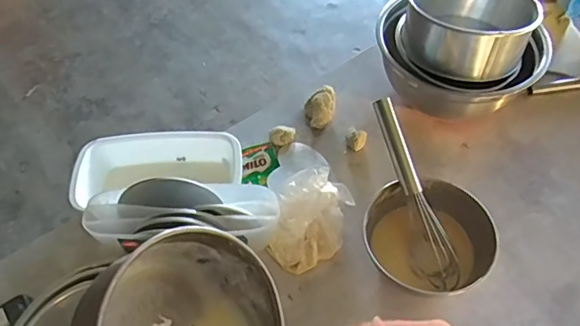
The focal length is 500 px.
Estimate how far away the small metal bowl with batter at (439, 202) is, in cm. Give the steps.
Opposite edges: (363, 237), (499, 237)
True size: about 17.8 cm
Apparent size = 499 - 363 = 136 px
Depth = focal length * true size / apparent size = 500 * 17.8 / 136 = 65.4 cm
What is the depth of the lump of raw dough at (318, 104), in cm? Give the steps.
Opposite edges: (320, 88), (320, 129)
True size: about 6.6 cm
Apparent size = 129 - 88 = 41 px
Depth = focal length * true size / apparent size = 500 * 6.6 / 41 = 80.5 cm
